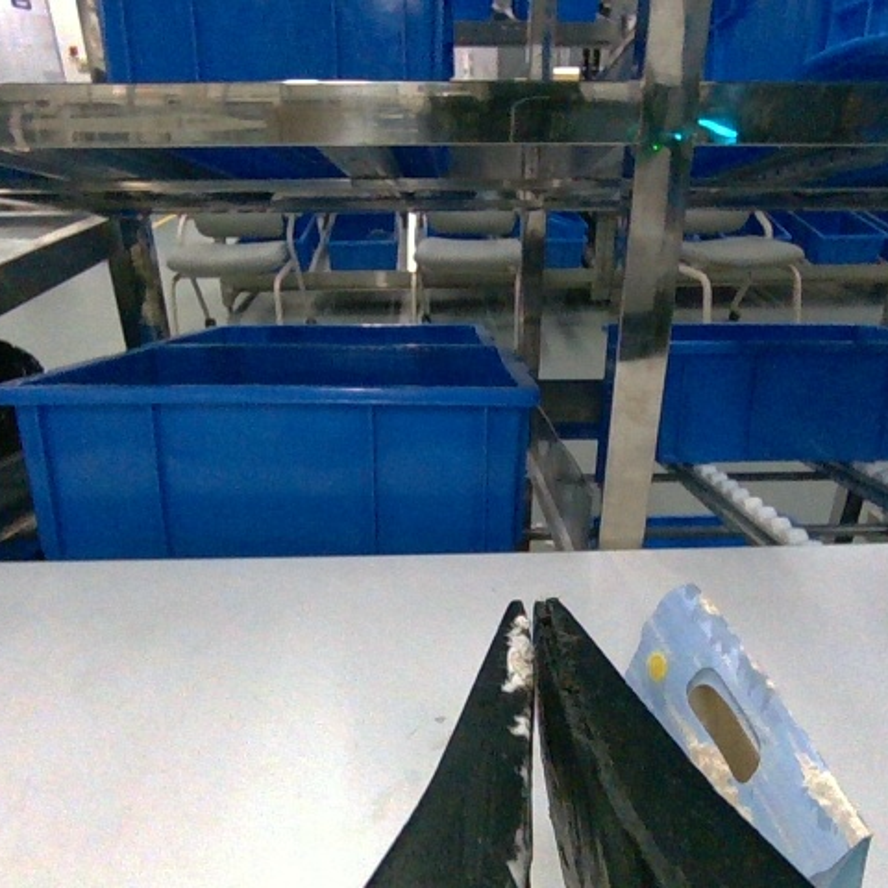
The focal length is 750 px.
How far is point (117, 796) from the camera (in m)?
0.405
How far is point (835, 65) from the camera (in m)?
0.487
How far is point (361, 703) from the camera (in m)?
0.468
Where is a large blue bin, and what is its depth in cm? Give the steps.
Pixel: (185, 452)
Edge pixels: (24, 452), (524, 452)
Apparent size = 524 - 24 = 500 px
Actual size ≈ 43.8 cm
Distance from the camera = focal length · actual size / apparent size = 750 · 43.8 / 500 = 65.7 cm
